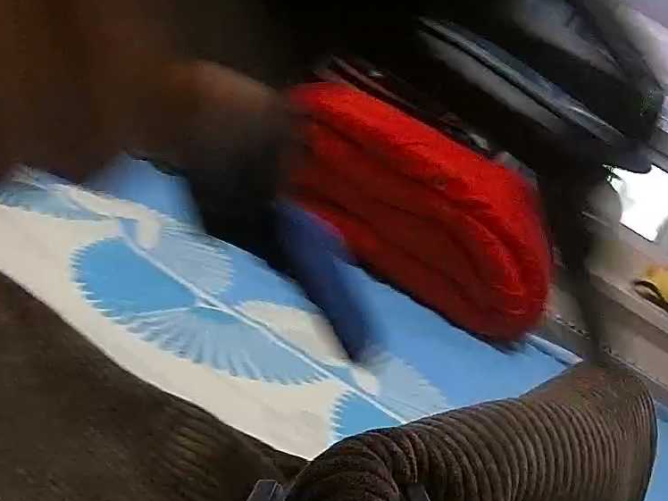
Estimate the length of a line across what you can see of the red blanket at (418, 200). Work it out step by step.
Actual size ≈ 26.1 cm
Edges: (379, 275), (451, 140)
Apparent size = sqrt((451 - 379)^2 + (275 - 140)^2) = 153 px
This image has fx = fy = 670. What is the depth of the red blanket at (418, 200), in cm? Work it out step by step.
Distance = focal length * actual size / apparent size = 670 * 26.1 / 153 = 114.3 cm
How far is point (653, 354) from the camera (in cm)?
147.1
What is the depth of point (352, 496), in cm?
12.1
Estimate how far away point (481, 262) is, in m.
1.038
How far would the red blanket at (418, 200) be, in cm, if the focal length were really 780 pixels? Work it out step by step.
Distance = focal length * actual size / apparent size = 780 * 26.1 / 153 = 133.1 cm
